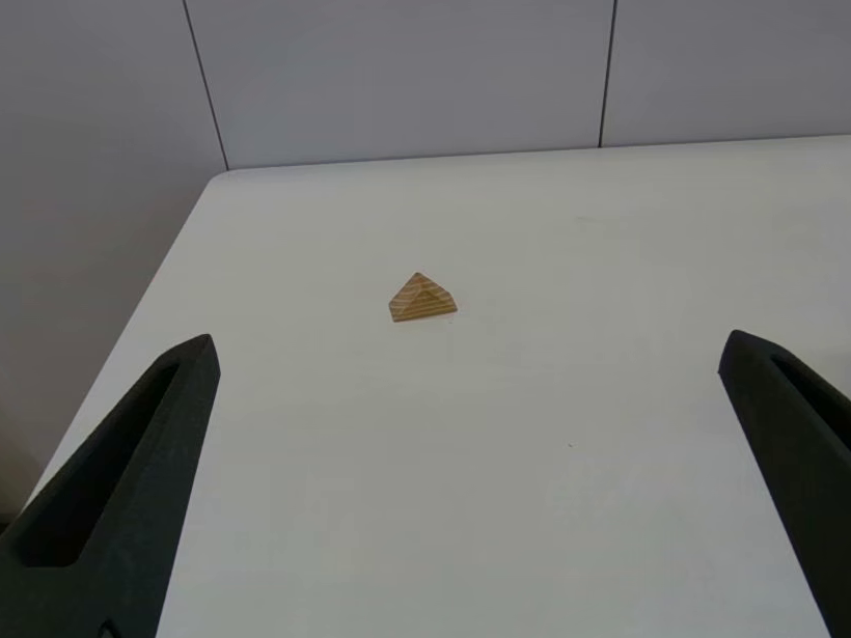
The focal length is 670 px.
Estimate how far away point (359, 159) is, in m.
0.718
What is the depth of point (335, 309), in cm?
51.1
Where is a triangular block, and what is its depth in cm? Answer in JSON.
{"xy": [423, 298], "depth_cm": 49.4}
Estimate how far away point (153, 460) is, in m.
0.090
